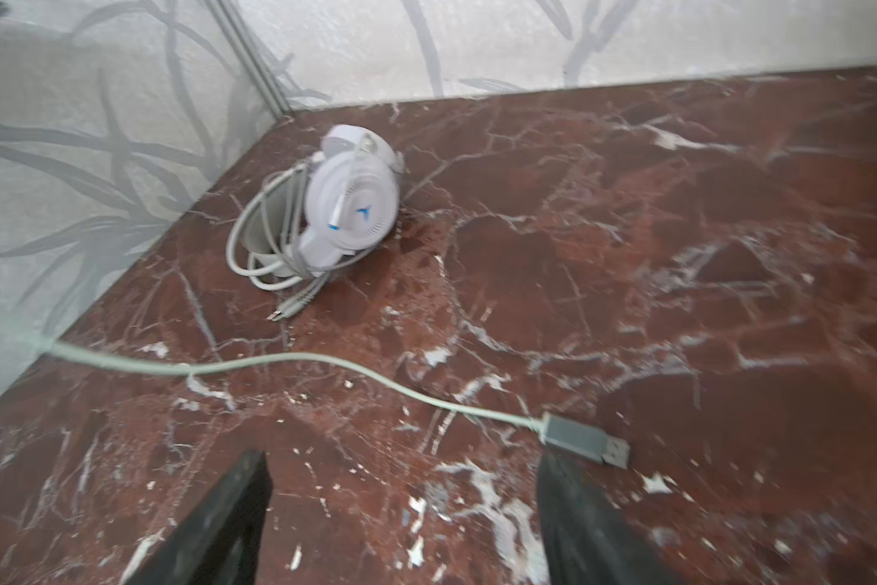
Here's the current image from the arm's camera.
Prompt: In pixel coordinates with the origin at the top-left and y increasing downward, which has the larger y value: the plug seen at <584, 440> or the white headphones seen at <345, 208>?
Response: the plug

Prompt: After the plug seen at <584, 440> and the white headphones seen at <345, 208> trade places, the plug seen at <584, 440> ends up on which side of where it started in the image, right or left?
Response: left

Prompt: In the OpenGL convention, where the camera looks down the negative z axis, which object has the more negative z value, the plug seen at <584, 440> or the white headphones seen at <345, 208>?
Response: the white headphones

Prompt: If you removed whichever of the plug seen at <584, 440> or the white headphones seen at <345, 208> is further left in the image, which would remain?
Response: the plug

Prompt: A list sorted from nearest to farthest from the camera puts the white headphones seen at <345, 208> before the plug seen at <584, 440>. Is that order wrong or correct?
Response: wrong

